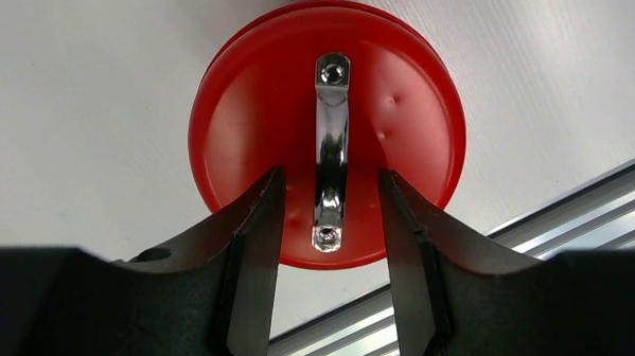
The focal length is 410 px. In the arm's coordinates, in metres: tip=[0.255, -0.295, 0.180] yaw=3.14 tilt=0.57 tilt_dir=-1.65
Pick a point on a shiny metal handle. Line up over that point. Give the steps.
Shiny metal handle: at (333, 67)
Spot straight below the gripper: (335, 178)
Gap right in the picture ≈ -0.001 m
Gap up in the picture ≈ 0.040 m
Picture right, in the arm's axes = (cos(yaw), sin(yaw)) = (cos(3.14), sin(3.14)) = (-1.000, 0.002)
Picture up, in the arm's axes = (-sin(yaw), cos(yaw)) = (-0.002, -1.000)
Move = gap right × picture right + gap up × picture up = -0.001 × (-1.000, 0.002) + 0.040 × (-0.002, -1.000) = (0.001, -0.040) m
Goal = tip + move = (0.255, -0.295) + (0.001, -0.040) = (0.256, -0.335) m
Distance to move = √(0.001² + (-0.040)²) = 0.040 m
Lined up to begin with (within 0.02 m)? 0.040 ≥ 0.02, so no
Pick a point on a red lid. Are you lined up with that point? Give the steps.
Red lid: at (252, 116)
Spot straight below the gripper: (335, 178)
Gap right in the picture ≈ -0.029 m
Gap up in the picture ≈ 0.021 m
Picture right, in the arm's axes = (cos(yaw), sin(yaw)) = (cos(3.14), sin(3.14)) = (-1.000, 0.002)
Picture up, in the arm's axes = (-sin(yaw), cos(yaw)) = (-0.002, -1.000)
Move = gap right × picture right + gap up × picture up = -0.029 × (-1.000, 0.002) + 0.021 × (-0.002, -1.000) = (0.029, -0.021) m
Goal = tip + move = (0.255, -0.295) + (0.029, -0.021) = (0.284, -0.316) m
Distance to move = √(0.029² + (-0.021)²) = 0.036 m
Lined up (within 0.02 m)? 0.036 ≥ 0.02, so no
